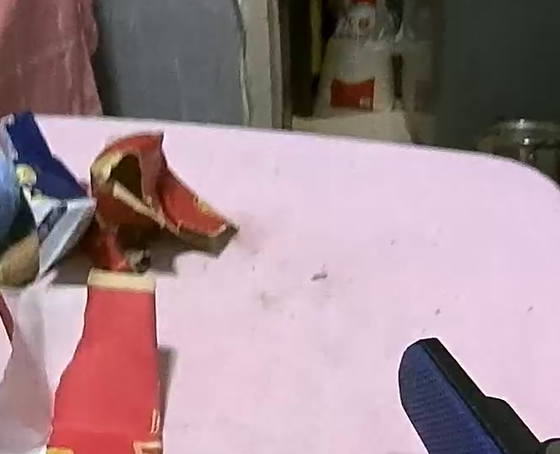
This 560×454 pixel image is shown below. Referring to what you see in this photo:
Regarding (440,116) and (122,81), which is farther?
(440,116)

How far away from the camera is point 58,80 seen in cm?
58.5

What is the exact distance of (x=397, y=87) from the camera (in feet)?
5.456

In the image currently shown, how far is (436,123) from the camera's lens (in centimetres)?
115.8

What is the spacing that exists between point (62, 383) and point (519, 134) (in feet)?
3.374

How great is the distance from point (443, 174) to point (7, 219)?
9.73 inches

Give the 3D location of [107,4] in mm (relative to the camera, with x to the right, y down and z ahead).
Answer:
(-258, -346, 721)

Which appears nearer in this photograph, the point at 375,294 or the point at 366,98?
the point at 375,294

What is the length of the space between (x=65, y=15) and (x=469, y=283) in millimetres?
583

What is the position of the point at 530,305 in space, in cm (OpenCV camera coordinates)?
(11.2, 3.5, 21.0)

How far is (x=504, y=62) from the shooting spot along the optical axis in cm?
104.9

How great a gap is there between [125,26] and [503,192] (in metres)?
0.651

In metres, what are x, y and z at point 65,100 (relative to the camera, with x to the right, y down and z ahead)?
(-0.270, -0.161, 0.607)

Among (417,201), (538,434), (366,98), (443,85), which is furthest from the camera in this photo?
(366,98)

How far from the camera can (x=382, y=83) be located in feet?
5.390

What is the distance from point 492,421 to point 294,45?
1.535 metres

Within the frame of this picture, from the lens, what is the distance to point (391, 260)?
24.1 cm

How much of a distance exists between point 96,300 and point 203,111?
2.257 ft

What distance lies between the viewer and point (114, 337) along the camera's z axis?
0.156m

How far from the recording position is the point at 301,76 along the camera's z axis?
1590 millimetres

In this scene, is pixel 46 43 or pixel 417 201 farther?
pixel 46 43

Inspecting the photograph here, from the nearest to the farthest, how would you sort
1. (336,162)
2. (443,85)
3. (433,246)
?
(433,246) → (336,162) → (443,85)

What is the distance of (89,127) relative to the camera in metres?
0.378
